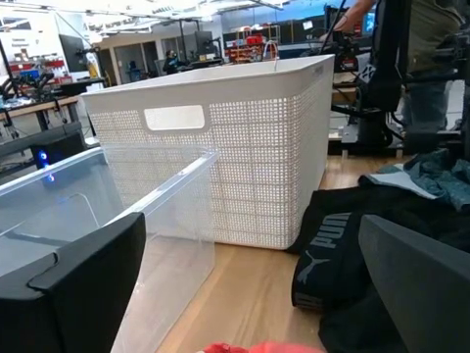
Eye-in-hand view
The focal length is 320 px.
### Which vertical edge of the frame is not the closest one to the teal cloth at x=459, y=180, left or right?
left

### Suppose a robot must pull the black cloth at x=328, y=293, not push it, so it ends up further off-centre in the image. Which side of the black cloth at x=328, y=293 should the gripper hold, right or left?
right

